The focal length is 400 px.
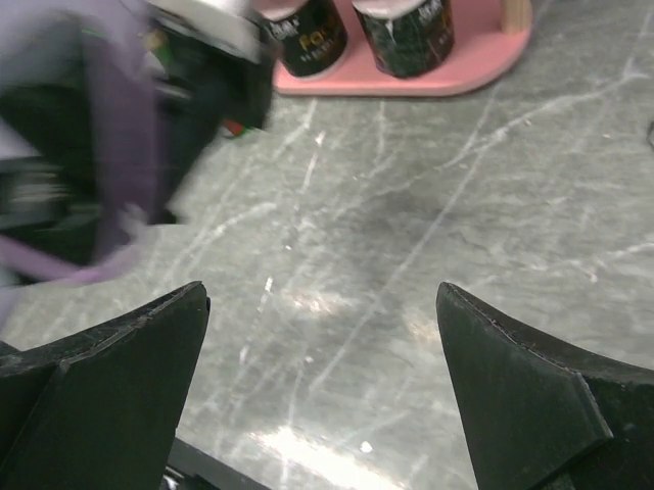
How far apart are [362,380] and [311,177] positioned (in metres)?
0.268

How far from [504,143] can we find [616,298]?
19.6cm

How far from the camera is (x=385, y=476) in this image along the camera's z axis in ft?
1.209

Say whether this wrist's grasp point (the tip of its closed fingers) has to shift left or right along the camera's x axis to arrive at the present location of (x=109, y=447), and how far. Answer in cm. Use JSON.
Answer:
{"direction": "left", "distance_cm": 4.4}

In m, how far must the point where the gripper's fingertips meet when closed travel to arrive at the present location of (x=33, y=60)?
0.167

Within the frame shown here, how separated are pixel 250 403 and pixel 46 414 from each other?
41.3cm

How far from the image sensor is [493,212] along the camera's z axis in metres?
0.420

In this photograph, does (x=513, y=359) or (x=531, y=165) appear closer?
(x=513, y=359)

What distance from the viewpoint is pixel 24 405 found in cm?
6.3

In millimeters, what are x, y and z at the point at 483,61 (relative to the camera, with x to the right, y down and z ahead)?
(172, -210, 461)

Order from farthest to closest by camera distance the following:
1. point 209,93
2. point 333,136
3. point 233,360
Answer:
point 333,136 > point 233,360 > point 209,93

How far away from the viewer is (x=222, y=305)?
0.517m

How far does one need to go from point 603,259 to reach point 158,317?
38.8 cm

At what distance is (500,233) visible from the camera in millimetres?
410

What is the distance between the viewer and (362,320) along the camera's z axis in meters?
0.434

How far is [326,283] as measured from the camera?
1.535ft

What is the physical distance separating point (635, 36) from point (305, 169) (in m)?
0.404

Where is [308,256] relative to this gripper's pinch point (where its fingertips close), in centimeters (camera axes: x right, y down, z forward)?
(-2.8, -0.2, 34.2)

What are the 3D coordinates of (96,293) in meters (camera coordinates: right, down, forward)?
(-0.373, 0.079, 0.623)

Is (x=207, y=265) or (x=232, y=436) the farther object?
(x=207, y=265)

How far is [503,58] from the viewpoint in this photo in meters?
0.452

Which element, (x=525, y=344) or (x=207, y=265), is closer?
(x=525, y=344)

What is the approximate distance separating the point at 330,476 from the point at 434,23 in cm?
48.0

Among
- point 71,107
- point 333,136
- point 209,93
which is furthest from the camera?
point 333,136

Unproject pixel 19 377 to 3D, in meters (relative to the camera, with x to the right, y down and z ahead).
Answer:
(-0.050, 0.021, 0.063)

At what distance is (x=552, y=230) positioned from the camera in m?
0.390

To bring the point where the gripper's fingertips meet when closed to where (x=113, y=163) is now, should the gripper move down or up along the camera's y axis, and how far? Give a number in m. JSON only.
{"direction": "up", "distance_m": 0.062}
